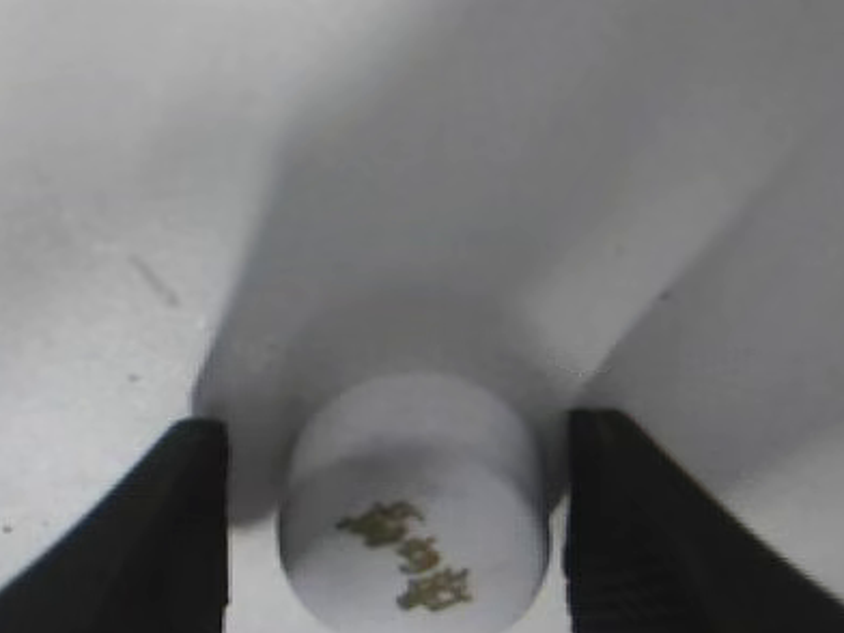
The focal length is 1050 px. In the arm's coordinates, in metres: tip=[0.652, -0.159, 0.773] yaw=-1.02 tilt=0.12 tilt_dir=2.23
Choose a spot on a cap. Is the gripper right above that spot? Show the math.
Cap: at (414, 526)
Spot straight below the gripper: (403, 492)
Gap right in the picture ~ 0.003 m
Gap up in the picture ~ 0.009 m (as if seen from straight overhead; perspective puts the point's pixel below the landing spot)
Picture right, in the arm's axes = (cos(yaw), sin(yaw)) = (cos(-1.02), sin(-1.02)) = (0.523, -0.852)
Picture up, in the arm's axes = (-sin(yaw), cos(yaw)) = (0.852, 0.523)
Move = gap right * picture right + gap up * picture up = 0.003 * (0.523, -0.852) + 0.009 * (0.852, 0.523) = (0.009, 0.002) m
New position = tip + move = (0.652, -0.159) + (0.009, 0.002) = (0.661, -0.157) m
Distance to move = sqrt(0.009**2 + 0.002**2) = 0.009 m
Lined up (within 0.02 m)? 0.009 < 0.02, so yes
